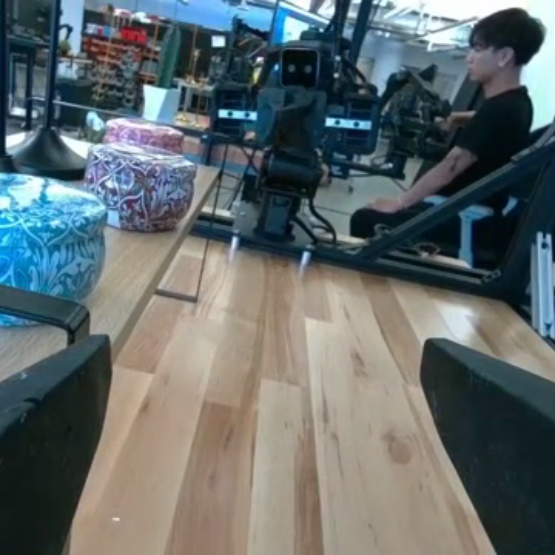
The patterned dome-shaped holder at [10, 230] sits 0.102 meters from the gripper's fingertips.
